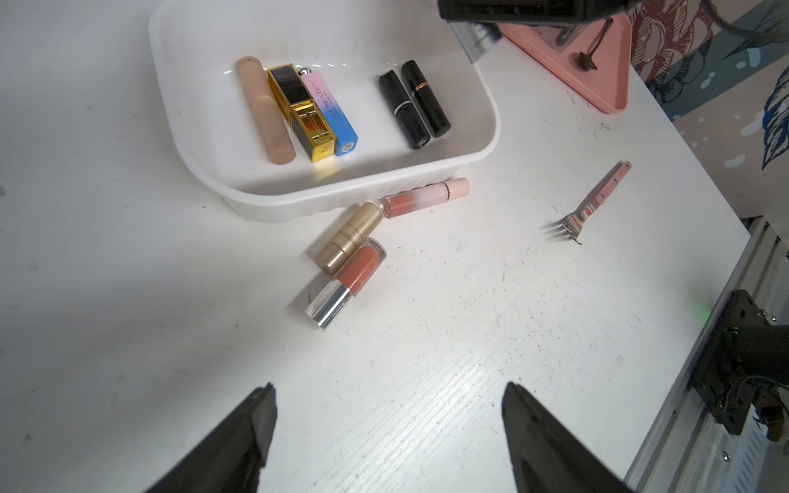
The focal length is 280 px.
Prompt: hey, could you tell me where the black square-capped lipstick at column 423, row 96 is compared to the gripper's fingertips? i'd like x, y, z in centimeters, with the camera's axes being x forward, y left, z up.
Response: (19.0, -3.5, 18.9)

Prompt: how far away is the tan tube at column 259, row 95 from the gripper's fingertips in x, y and z? use centimeters and camera axes x forward, y left, z up, measuring from the fingertips.
Response: (13.1, 10.7, 16.2)

